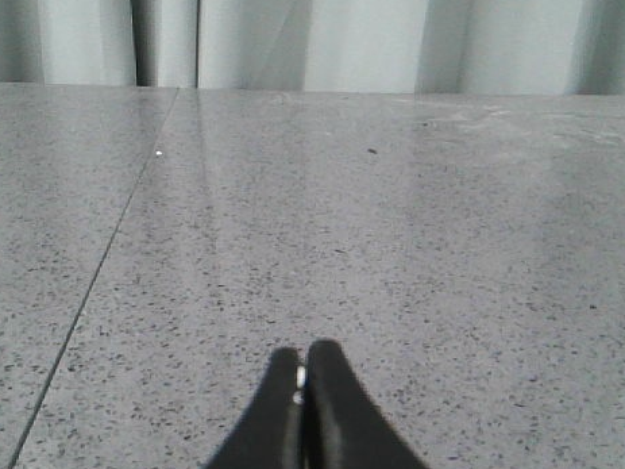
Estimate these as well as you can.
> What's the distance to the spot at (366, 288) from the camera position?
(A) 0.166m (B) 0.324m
B
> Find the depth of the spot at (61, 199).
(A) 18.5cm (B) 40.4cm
B
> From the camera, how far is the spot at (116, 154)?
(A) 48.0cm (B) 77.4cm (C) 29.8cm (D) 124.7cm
A
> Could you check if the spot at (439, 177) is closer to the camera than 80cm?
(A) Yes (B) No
A
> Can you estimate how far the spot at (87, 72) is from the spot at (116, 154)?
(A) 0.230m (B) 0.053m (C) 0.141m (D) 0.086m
A
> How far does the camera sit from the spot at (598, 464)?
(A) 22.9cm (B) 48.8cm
A
